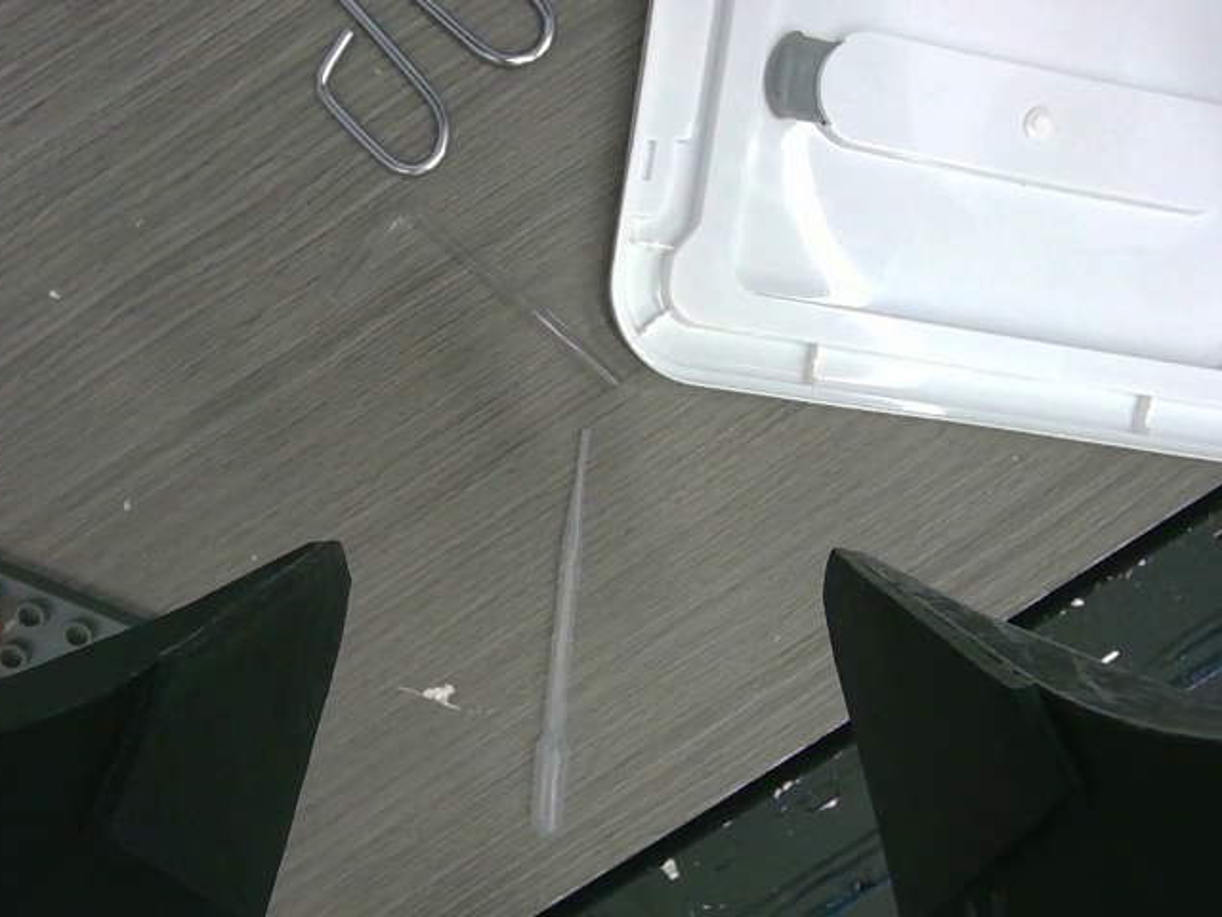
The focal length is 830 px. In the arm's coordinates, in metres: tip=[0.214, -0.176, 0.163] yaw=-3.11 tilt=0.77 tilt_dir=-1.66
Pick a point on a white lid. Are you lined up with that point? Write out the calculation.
White lid: pixel (1011, 363)
Going straight down, the gripper lands at: (540, 465)
Offset right in the picture ≈ 0.175 m
Offset up in the picture ≈ 0.036 m
Picture right, in the arm's axes = (cos(yaw), sin(yaw)) = (cos(-3.11), sin(-3.11)) = (-1.000, -0.032)
Picture up, in the arm's axes = (-sin(yaw), cos(yaw)) = (0.032, -1.000)
Move = offset right × picture right + offset up × picture up = 0.175 × (-1.000, -0.032) + 0.036 × (0.032, -1.000) = (-0.174, -0.042) m
New position = tip + move = (0.214, -0.176) + (-0.174, -0.042) = (0.040, -0.218) m
Distance to move = √((-0.174)² + (-0.042)²) = 0.179 m
Lined up (within 0.02 m)? 0.179 ≥ 0.02, so no
